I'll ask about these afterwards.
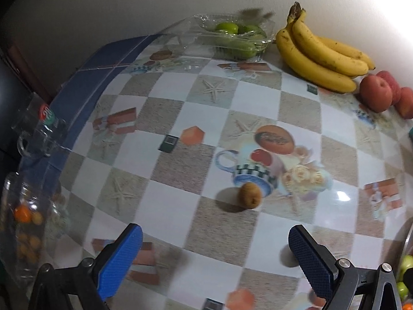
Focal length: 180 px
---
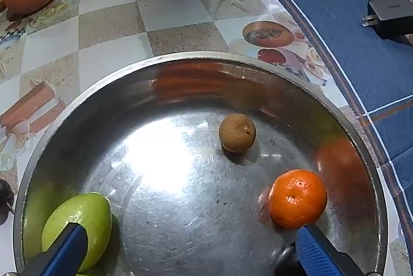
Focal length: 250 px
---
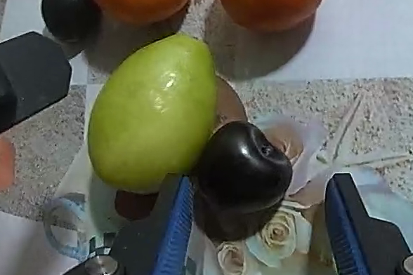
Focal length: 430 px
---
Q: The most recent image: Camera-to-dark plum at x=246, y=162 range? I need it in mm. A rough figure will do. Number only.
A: 121
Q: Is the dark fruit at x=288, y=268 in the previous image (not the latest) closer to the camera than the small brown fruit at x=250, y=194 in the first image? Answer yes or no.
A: yes
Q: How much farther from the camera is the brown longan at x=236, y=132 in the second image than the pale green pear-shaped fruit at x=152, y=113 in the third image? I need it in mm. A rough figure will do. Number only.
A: 35
